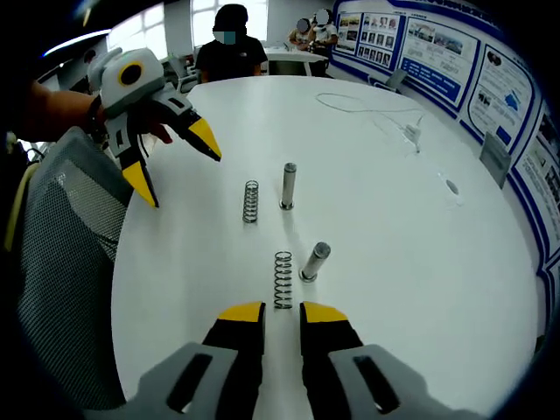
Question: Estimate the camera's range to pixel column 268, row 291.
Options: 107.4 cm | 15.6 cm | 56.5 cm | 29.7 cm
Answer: 15.6 cm

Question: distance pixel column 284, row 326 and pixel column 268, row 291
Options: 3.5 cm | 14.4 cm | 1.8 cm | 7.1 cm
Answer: 3.5 cm

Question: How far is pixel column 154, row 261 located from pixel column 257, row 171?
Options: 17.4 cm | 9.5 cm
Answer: 17.4 cm

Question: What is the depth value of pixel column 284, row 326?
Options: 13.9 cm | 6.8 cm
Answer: 13.9 cm

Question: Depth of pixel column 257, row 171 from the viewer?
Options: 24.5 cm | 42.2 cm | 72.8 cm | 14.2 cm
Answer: 24.5 cm

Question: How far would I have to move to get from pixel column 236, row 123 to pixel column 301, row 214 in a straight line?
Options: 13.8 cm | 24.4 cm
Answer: 24.4 cm

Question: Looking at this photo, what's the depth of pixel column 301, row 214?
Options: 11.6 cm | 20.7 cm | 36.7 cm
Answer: 20.7 cm

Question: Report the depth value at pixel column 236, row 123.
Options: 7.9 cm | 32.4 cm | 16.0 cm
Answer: 32.4 cm

